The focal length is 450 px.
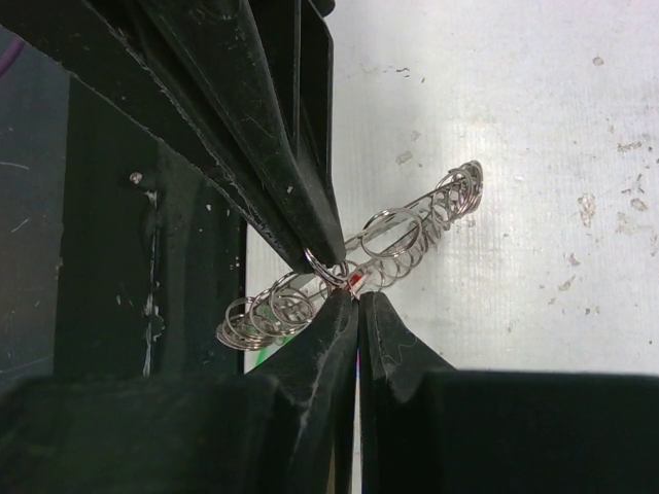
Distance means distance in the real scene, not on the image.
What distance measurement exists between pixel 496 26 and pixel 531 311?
195 millimetres

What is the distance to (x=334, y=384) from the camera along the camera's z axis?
0.082 m

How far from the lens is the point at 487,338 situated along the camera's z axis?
0.278 meters

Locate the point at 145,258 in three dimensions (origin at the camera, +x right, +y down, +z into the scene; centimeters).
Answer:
(-12.7, 0.8, 32.2)

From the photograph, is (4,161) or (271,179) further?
(4,161)

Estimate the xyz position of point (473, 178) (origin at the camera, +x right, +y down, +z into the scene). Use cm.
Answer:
(9.4, -4.5, 28.5)

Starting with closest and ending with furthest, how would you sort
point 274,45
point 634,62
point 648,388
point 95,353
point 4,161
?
point 648,388
point 274,45
point 634,62
point 95,353
point 4,161

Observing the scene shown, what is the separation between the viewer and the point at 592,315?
26.8 centimetres

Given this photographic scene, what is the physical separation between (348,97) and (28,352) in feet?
0.945

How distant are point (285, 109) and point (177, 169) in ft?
0.732

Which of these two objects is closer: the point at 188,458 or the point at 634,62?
the point at 188,458

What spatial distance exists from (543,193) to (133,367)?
29.8cm

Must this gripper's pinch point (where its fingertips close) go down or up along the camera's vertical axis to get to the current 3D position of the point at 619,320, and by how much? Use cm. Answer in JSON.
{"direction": "down", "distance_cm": 2.8}

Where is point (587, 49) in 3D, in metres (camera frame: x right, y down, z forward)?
(0.174, -0.133, 0.285)

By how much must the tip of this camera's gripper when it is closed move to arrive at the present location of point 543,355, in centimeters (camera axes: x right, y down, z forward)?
(12.5, 5.1, 12.1)

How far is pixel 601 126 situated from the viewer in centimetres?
27.8

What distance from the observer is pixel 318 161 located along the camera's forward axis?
0.143 metres

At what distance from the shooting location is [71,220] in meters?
0.335

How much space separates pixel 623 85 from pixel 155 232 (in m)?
0.332

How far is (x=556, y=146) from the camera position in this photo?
282 millimetres

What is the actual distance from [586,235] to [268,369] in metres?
0.262

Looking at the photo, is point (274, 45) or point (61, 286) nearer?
point (274, 45)

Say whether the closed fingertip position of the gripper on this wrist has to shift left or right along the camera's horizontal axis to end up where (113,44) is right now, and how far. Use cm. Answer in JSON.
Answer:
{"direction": "left", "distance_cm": 5.5}

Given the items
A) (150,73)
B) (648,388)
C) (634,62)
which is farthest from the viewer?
(634,62)

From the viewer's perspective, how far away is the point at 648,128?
273mm

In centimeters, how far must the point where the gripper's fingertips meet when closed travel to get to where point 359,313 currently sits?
2.0

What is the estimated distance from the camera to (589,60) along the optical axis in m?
0.284
